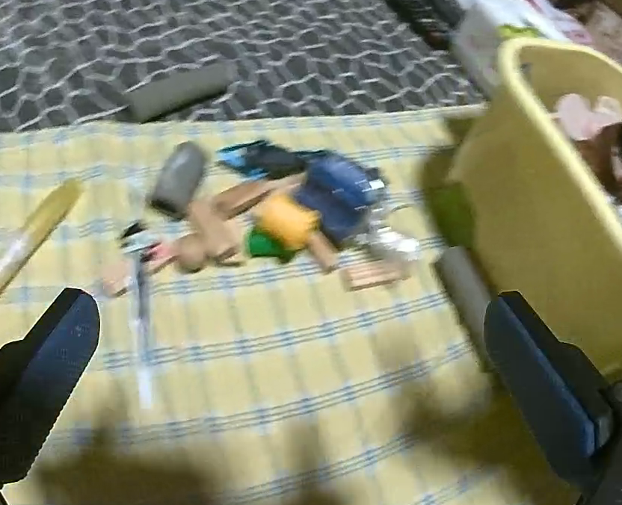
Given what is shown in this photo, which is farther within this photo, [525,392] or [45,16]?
[45,16]

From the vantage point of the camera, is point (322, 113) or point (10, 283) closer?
point (10, 283)

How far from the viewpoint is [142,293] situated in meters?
0.279

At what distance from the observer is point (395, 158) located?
40.9 centimetres

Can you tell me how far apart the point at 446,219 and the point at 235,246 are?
0.177 meters

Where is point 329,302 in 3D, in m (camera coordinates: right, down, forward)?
(0.013, 0.035, 0.322)

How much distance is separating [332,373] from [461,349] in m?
0.102

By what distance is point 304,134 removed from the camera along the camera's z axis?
39.4 cm

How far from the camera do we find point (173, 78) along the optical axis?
14.13 inches

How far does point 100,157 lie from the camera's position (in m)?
0.319

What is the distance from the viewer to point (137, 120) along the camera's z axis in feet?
1.130

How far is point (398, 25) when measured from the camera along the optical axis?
1.784ft

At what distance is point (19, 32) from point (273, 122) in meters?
0.289

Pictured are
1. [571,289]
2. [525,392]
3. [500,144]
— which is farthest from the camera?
[500,144]

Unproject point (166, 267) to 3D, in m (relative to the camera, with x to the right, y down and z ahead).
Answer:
(-0.096, 0.012, 0.301)

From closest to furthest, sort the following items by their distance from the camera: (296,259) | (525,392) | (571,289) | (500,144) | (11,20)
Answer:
1. (525,392)
2. (571,289)
3. (500,144)
4. (296,259)
5. (11,20)

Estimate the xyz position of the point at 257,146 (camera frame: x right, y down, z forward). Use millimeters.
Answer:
(-40, -80, 339)

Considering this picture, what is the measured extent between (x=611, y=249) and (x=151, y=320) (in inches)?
10.76

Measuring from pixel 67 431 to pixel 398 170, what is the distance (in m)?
0.331

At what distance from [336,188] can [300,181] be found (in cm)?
5.2

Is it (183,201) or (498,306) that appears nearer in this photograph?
(498,306)

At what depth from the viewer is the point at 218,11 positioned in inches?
18.16

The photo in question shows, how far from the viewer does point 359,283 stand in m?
0.327
